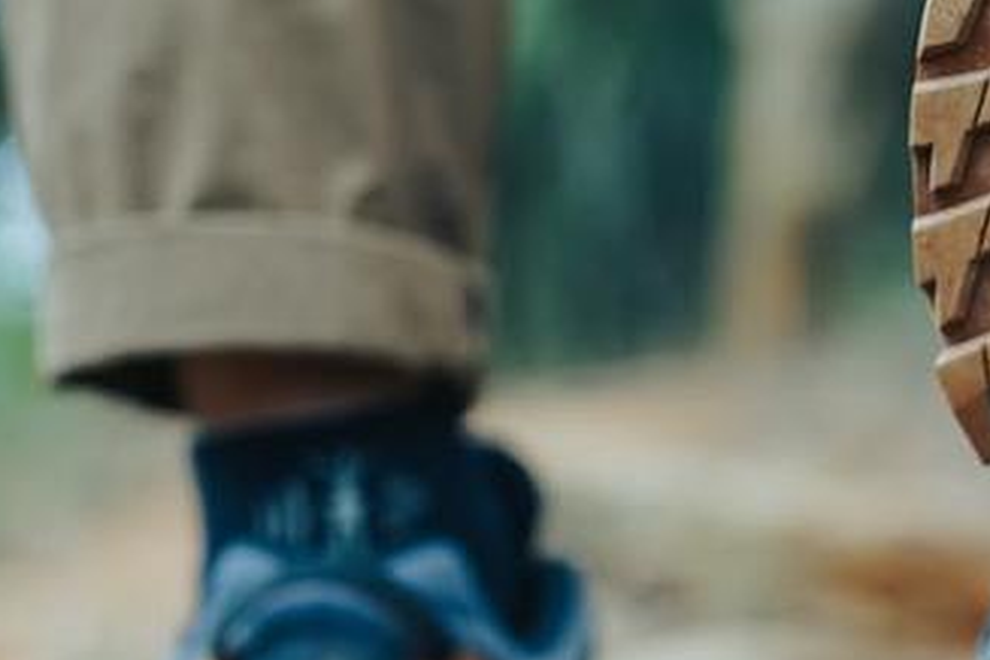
depth at the dark blue sock at (370, 491): 88.9 cm
